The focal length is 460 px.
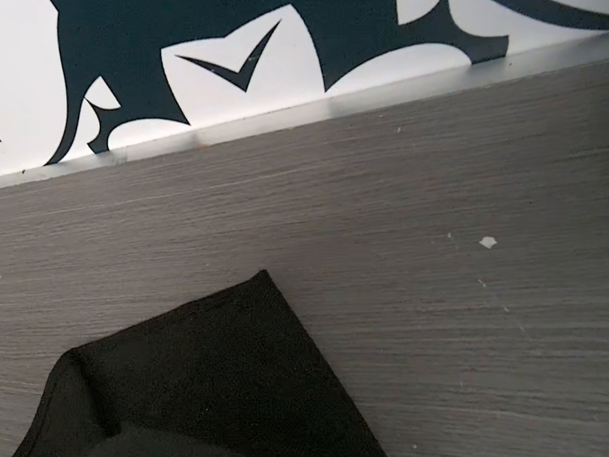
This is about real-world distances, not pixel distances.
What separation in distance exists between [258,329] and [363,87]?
209 mm

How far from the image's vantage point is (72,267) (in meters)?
0.394

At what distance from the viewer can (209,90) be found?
1.376 ft

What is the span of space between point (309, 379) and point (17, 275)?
0.306m

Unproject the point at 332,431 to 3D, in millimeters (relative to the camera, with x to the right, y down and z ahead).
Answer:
(16, 116, 290)

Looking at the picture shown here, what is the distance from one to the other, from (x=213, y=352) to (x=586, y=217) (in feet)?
0.744

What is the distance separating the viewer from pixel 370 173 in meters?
0.369

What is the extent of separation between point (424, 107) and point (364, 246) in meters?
0.105

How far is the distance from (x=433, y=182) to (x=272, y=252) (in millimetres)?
111

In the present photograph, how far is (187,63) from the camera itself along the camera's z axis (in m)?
0.396

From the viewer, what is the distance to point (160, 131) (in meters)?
0.458

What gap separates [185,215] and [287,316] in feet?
0.416

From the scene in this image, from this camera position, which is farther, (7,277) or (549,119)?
(7,277)

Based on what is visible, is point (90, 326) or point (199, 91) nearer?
point (90, 326)

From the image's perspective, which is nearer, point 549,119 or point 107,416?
point 107,416

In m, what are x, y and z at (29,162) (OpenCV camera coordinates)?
(-0.318, -0.079, 0.492)

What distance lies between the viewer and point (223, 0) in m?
0.354

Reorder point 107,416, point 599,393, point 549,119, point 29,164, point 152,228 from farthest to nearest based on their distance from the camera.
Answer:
1. point 29,164
2. point 152,228
3. point 549,119
4. point 107,416
5. point 599,393

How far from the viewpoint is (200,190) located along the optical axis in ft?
1.306

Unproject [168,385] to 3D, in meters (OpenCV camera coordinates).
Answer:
(-0.097, 0.108, 0.323)

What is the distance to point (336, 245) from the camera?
35.0 cm

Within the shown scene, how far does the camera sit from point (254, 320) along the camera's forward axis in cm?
33.3

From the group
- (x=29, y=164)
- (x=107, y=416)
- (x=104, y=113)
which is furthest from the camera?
(x=29, y=164)
